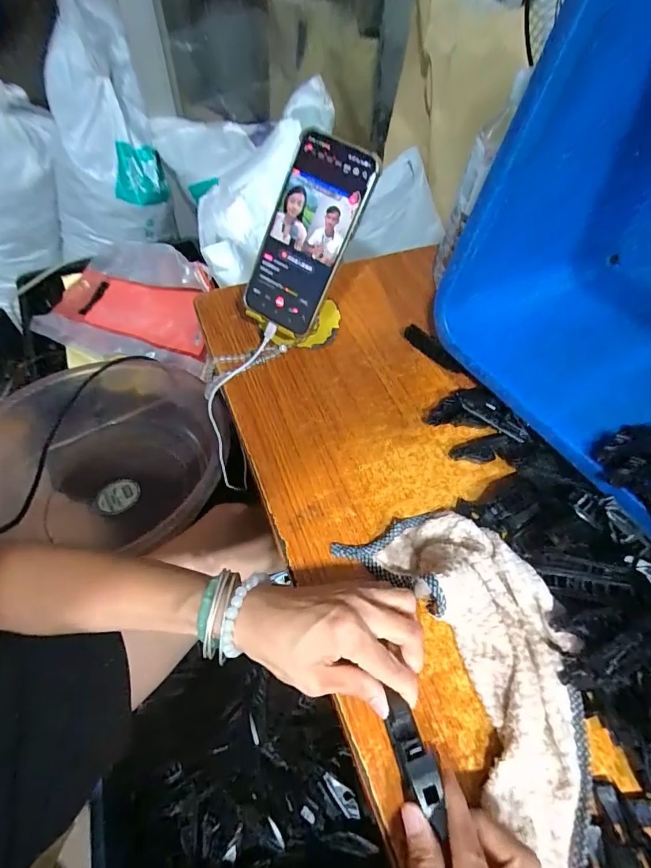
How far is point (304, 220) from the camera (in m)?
0.384
